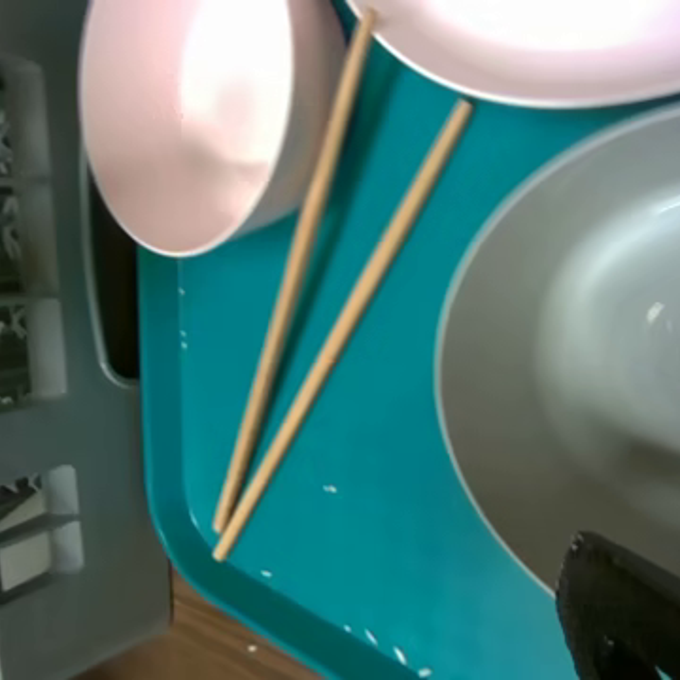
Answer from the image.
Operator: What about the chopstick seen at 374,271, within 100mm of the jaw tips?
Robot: No
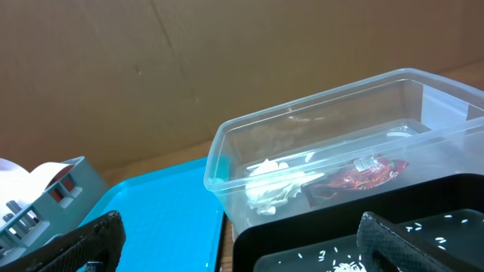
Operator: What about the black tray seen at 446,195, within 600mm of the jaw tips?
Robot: Yes
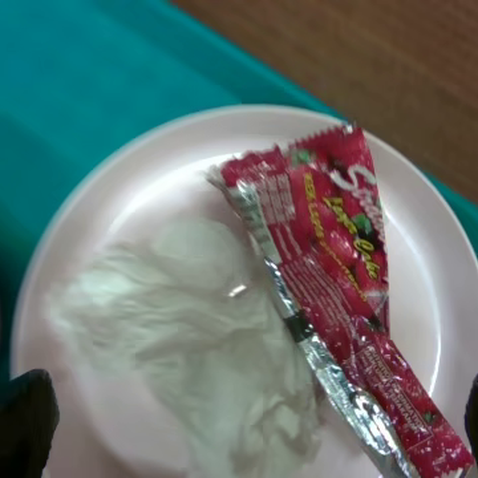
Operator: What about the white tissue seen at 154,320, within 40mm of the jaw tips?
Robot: No
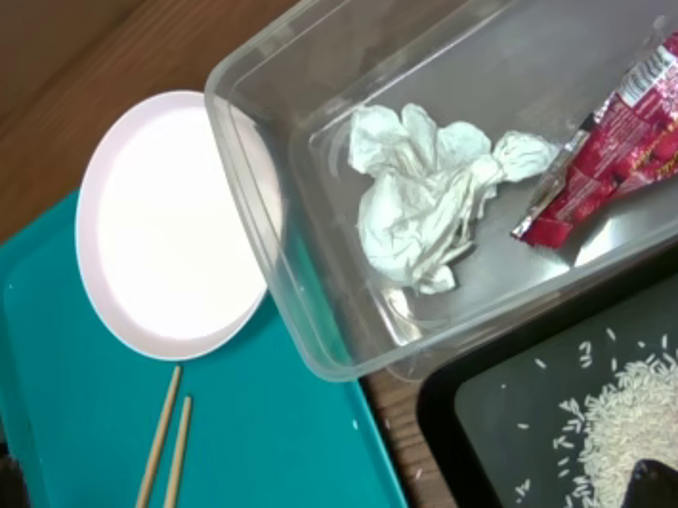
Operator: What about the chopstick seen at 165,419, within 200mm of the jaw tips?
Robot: No
